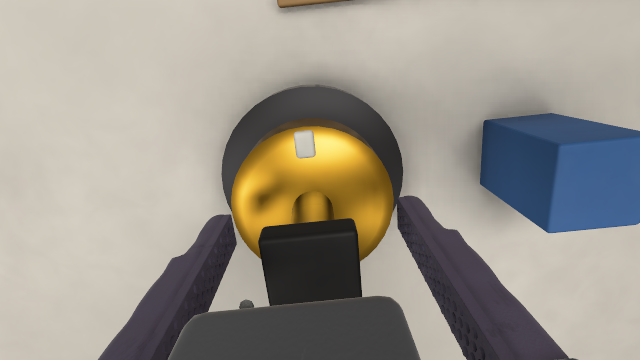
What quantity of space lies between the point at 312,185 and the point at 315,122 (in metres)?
0.04

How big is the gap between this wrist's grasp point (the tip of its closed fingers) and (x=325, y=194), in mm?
19

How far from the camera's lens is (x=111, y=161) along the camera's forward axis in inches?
9.67

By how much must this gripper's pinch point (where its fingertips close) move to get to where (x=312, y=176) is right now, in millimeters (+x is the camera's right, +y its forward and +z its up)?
(-2, 9, 22)

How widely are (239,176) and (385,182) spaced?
0.08 meters

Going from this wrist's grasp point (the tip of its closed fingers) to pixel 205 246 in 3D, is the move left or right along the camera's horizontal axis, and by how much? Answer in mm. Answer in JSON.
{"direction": "left", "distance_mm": 44}

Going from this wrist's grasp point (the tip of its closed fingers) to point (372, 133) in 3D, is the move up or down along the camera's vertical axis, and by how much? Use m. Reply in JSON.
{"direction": "up", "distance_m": 0.050}

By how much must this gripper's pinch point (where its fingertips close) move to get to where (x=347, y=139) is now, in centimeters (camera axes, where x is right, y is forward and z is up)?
(1.6, 0.6, 4.1)

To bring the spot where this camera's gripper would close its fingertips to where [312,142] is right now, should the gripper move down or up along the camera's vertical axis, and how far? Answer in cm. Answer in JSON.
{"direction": "up", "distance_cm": 3.9}

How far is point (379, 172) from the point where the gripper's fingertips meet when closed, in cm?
4.3

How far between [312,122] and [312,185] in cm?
3.5

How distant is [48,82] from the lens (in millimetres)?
227

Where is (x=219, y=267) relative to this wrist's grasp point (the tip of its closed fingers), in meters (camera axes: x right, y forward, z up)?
(-0.039, -0.028, -0.016)

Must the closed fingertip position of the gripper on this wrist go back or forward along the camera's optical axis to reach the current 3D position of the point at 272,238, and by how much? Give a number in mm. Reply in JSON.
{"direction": "back", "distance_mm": 48}

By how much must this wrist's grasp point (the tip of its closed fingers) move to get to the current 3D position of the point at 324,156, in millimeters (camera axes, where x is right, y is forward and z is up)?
(5, 6, 32)

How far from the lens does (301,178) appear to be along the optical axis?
177 mm

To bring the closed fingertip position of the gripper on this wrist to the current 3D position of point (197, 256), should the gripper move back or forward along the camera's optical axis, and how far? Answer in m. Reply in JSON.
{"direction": "back", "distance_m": 0.040}

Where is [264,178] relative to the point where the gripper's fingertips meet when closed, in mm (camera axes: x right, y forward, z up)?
(-27, 9, 21)

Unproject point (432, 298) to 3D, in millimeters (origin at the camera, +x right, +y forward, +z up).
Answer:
(97, 291, -103)

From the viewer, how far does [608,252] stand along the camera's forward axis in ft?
0.92
